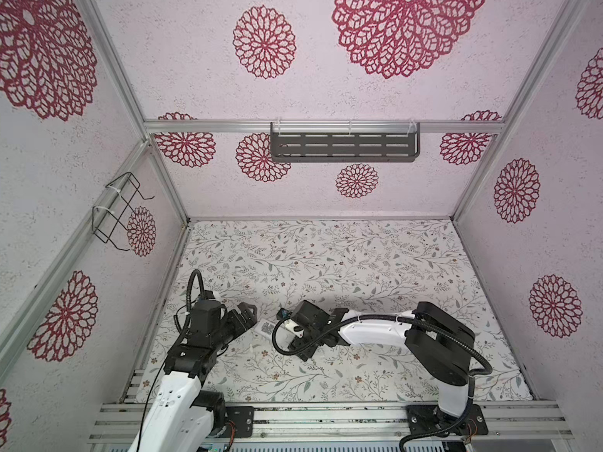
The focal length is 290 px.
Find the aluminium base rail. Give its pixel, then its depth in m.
(331, 422), 0.764 m
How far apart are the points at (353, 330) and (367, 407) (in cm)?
32.7
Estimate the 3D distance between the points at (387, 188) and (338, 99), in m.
0.417
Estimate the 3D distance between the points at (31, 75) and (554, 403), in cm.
147.3
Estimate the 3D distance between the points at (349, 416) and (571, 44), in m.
1.133
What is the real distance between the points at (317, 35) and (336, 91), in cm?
15.6
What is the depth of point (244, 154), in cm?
104.7
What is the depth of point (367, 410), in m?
0.786
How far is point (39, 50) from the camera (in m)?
0.597
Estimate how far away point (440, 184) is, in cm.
115.5
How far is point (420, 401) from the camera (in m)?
0.791
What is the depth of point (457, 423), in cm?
61.1
